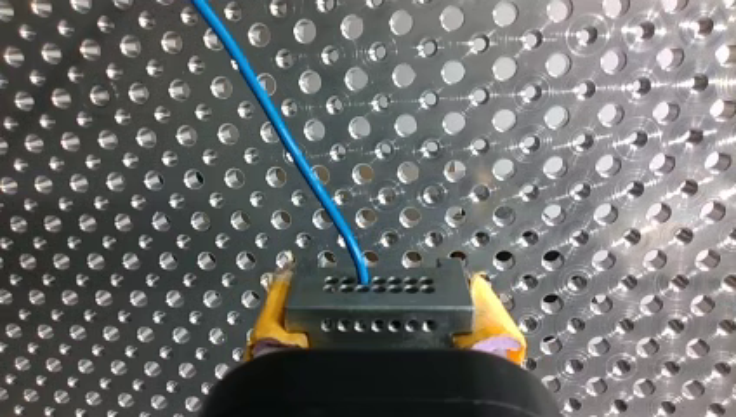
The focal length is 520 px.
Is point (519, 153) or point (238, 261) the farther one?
point (238, 261)

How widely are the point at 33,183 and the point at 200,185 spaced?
0.087m

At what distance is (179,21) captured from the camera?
225 millimetres

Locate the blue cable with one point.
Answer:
[290, 146]

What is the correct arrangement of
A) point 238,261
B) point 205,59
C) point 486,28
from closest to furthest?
point 486,28, point 205,59, point 238,261

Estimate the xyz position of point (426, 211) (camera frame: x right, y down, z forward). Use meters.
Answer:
(0.024, -0.005, 0.229)

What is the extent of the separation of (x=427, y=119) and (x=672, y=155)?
97 millimetres

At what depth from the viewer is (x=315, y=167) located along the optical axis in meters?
0.231

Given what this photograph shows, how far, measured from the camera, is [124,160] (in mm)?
247

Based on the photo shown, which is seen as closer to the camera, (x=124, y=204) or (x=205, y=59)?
(x=205, y=59)

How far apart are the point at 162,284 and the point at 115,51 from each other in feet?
0.364

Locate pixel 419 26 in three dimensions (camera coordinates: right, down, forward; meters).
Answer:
(0.019, -0.078, 0.209)

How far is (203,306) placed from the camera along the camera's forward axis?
0.858 ft

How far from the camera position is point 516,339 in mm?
118

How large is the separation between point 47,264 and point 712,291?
313 mm

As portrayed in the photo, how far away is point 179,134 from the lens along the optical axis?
0.239 meters

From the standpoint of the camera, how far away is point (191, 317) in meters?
0.265

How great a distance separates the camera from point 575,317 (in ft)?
0.756
